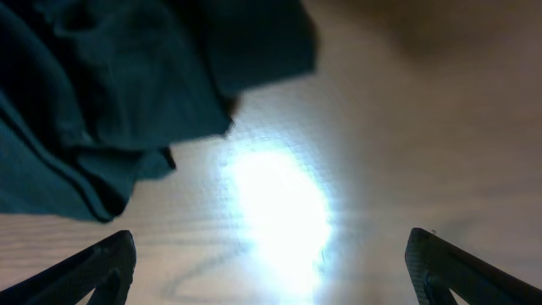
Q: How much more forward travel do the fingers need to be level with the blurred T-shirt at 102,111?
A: 81 millimetres
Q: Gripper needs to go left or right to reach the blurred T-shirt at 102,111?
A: Left
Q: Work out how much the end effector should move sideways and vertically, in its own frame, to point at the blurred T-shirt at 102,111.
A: 96 millimetres to the left / 27 millimetres up
